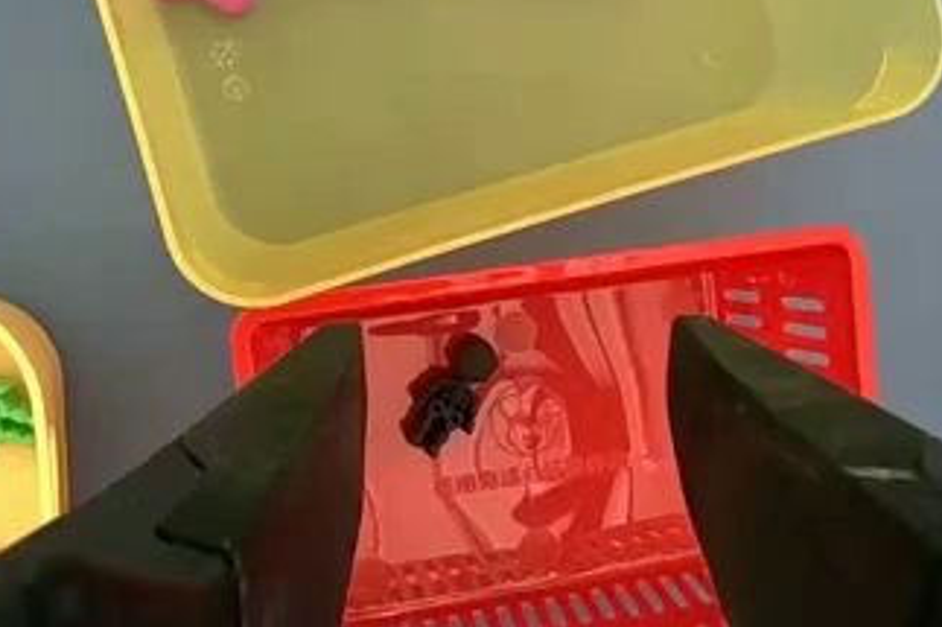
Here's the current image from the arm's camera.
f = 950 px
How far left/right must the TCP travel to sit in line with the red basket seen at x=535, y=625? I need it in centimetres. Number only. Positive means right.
2.0

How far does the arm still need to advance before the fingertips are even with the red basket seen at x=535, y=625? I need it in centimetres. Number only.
11.1

